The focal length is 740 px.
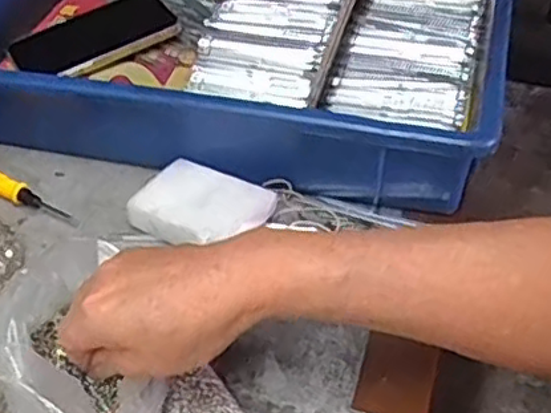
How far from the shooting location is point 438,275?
332 millimetres

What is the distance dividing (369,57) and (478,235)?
0.250m

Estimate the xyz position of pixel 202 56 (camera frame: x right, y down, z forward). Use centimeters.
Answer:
(-5.6, -11.5, 56.5)

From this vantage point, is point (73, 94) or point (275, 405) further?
point (73, 94)

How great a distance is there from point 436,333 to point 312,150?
178 millimetres

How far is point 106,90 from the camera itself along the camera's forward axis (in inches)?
19.21

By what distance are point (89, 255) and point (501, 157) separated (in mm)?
1202

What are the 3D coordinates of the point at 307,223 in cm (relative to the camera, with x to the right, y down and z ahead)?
(2.1, 1.2, 50.2)

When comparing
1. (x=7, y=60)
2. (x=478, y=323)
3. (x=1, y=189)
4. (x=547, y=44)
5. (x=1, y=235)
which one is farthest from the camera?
(x=547, y=44)

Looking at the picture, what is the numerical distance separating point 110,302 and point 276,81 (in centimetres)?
26.0

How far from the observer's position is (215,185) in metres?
0.491

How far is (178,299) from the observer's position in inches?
13.47

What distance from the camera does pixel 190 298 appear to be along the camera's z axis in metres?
0.341

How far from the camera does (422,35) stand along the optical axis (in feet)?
1.874

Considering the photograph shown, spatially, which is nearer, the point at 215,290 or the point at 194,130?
the point at 215,290

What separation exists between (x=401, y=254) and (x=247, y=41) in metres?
0.285

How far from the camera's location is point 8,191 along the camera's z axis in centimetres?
51.3

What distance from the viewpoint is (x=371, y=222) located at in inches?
19.67

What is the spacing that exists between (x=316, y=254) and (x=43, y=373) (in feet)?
0.484

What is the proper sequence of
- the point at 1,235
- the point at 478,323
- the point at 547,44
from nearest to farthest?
the point at 478,323, the point at 1,235, the point at 547,44

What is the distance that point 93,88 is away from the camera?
0.490m

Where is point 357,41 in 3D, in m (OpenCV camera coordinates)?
(0.061, -0.124, 0.567)
